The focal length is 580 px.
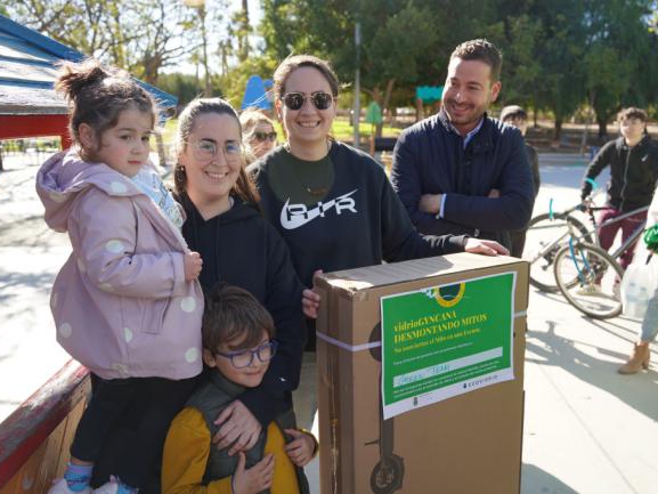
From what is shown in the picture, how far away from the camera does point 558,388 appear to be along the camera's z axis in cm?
400

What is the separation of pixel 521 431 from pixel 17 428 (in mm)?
1611

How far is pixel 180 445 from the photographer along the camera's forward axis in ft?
5.45

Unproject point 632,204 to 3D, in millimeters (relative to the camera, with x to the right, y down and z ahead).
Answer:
(2983, -415, 5631)

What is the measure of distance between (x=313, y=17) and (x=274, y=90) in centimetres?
2189

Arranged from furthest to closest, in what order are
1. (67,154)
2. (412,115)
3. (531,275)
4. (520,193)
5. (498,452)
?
(412,115) > (531,275) > (520,193) > (498,452) > (67,154)

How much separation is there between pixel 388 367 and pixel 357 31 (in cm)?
2074

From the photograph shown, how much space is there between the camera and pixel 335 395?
5.67 feet

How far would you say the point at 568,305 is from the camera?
220 inches

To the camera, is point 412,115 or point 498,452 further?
point 412,115

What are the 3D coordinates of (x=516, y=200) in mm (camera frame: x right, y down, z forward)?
(833, -208, 2562)

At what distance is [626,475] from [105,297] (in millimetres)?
2825

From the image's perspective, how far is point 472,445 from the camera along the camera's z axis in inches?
75.6

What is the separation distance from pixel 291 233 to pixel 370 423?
2.48 ft

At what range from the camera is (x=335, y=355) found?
169cm

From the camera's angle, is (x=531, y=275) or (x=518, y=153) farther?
(x=531, y=275)

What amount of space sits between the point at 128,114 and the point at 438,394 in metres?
1.23

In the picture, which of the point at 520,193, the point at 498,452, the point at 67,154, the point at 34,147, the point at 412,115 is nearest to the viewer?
the point at 67,154

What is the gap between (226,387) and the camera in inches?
69.7

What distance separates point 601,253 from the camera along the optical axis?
5.16m

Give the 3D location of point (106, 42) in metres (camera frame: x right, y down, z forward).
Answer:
(-6.88, -6.33, 18.14)

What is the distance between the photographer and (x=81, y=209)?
154cm

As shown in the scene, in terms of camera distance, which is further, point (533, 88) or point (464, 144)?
point (533, 88)
